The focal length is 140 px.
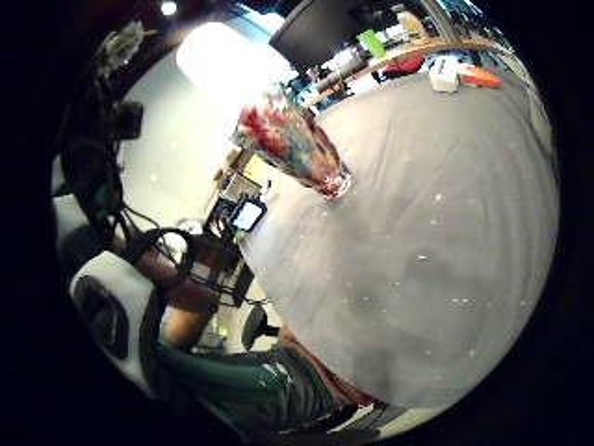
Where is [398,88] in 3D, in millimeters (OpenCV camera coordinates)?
(407, -477, 406)

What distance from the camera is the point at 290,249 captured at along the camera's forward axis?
0.988ft

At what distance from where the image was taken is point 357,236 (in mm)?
219

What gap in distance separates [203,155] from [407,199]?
12.481 feet

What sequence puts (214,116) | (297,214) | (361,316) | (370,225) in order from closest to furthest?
1. (361,316)
2. (370,225)
3. (297,214)
4. (214,116)

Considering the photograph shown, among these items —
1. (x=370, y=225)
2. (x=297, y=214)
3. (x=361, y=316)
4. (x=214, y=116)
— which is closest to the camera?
(x=361, y=316)

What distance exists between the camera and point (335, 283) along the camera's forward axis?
19.6 cm

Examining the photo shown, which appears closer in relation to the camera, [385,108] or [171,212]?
[385,108]

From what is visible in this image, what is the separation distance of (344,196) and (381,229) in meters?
0.111

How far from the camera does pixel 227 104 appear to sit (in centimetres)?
271.7

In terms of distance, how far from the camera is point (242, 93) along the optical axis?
8.948 feet

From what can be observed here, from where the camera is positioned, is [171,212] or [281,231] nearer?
[281,231]

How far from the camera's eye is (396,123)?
12.00 inches

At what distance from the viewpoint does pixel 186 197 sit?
2.955 m

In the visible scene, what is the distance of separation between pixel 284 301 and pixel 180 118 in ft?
13.450

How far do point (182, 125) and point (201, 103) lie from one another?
0.676 metres

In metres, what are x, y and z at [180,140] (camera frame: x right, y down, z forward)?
(-2.770, -1.469, 2.533)

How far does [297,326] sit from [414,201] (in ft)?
0.877

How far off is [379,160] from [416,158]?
0.079 m

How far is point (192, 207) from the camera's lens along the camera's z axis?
10.081ft

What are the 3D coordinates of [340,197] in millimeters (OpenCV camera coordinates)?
(85, -11, 292)

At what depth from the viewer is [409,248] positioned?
15.5 cm

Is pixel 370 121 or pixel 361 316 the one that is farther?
pixel 370 121
